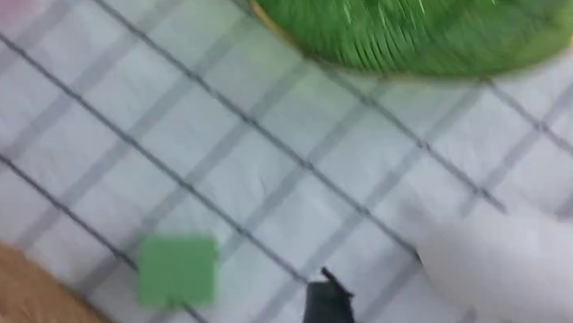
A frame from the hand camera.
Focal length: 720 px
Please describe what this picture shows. A blurry close view shows a green leaf-like object, a small green square, a rounded white object, part of a brown object and a dark object at the bottom edge, all over a white cloth with a grid pattern.
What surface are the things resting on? They are on a white cloth with dark and grey crossing lines.
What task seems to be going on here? A camera on a gripper seems to be moving over some scattered items, perhaps to pick one up.
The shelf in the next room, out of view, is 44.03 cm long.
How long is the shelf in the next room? 44.03 cm
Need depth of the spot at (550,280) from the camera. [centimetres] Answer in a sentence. The spot at (550,280) appears at a camera distance of 30.7 centimetres.
